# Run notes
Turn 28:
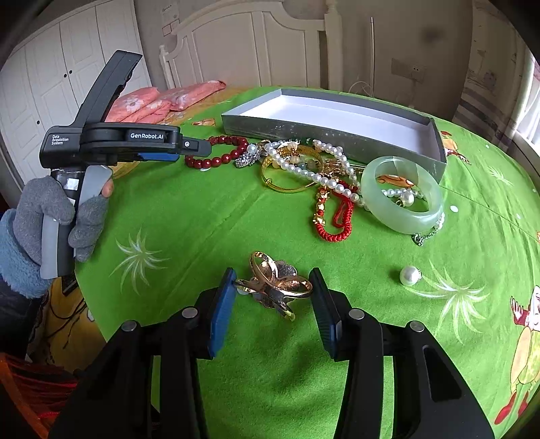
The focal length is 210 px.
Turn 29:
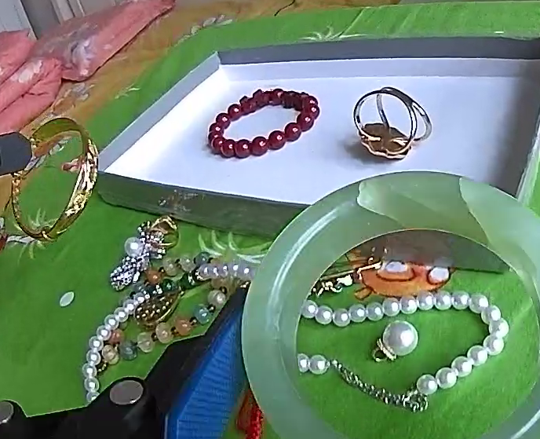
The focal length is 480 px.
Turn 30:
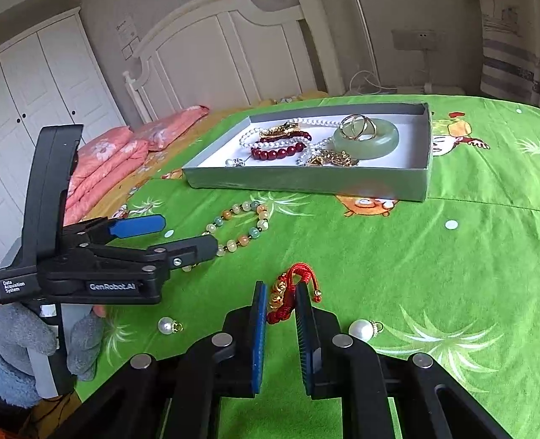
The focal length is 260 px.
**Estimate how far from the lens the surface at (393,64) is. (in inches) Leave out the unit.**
33.8

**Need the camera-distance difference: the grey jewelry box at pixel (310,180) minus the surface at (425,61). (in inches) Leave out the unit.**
-21.1

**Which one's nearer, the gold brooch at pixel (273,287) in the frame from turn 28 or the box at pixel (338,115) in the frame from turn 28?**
gold brooch

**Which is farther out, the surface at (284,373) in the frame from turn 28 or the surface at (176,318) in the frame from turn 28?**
surface at (284,373) in the frame from turn 28

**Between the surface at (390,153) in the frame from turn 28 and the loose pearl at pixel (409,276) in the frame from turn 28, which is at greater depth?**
surface at (390,153) in the frame from turn 28

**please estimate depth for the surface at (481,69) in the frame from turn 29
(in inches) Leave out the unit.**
11.4

